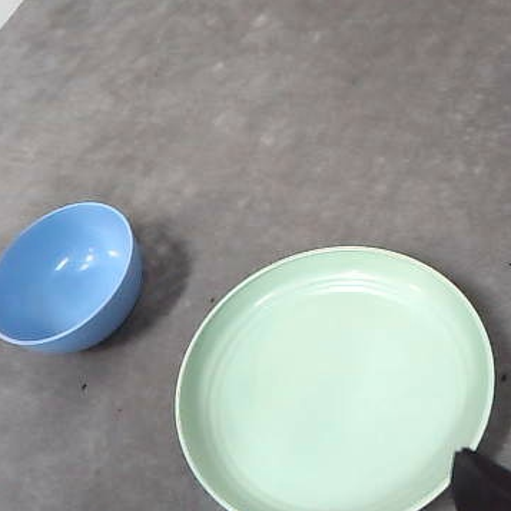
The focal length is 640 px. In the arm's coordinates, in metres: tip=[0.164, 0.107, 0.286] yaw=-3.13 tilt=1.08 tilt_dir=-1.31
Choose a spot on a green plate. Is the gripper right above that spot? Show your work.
Green plate: pixel (335, 381)
Spot straight below the gripper: below the image
Offset right in the image ≈ -0.029 m
Offset up in the image ≈ 0.170 m
Image right, in the arm's axes = (cos(yaw), sin(yaw)) = (cos(-3.13), sin(-3.13)) = (-1.000, -0.012)
Image up, in the arm's axes = (-sin(yaw), cos(yaw)) = (0.012, -1.000)
Move = offset right × image right + offset up × image up = -0.029 × (-1.000, -0.012) + 0.170 × (0.012, -1.000) = (0.031, -0.170) m
Target = tip + move = (0.164, 0.107) + (0.031, -0.170) = (0.195, -0.063) m
Length of the move = √(0.031² + (-0.170)²) = 0.173 m
Lined up (within 0.02 m)? 0.173 ≥ 0.02, so no
